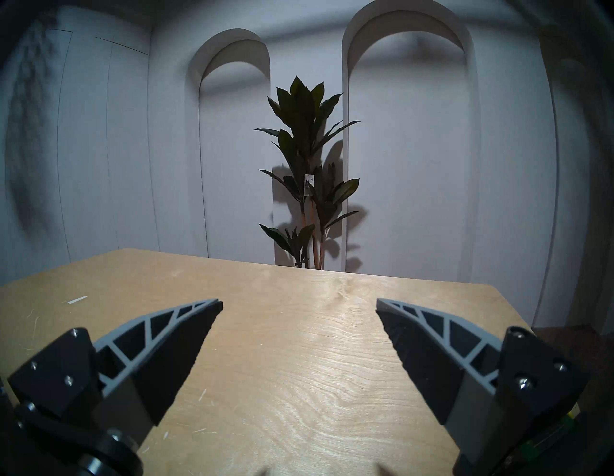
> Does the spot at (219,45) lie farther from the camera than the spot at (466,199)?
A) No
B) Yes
B) Yes
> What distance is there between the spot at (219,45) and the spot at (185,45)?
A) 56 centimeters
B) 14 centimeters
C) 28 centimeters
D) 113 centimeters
C) 28 centimeters
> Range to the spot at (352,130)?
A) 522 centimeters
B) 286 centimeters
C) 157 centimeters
C) 157 centimeters
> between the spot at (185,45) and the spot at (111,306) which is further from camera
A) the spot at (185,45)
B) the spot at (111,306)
A) the spot at (185,45)
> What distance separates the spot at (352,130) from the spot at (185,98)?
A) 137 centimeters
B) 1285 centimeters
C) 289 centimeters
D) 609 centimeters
A) 137 centimeters
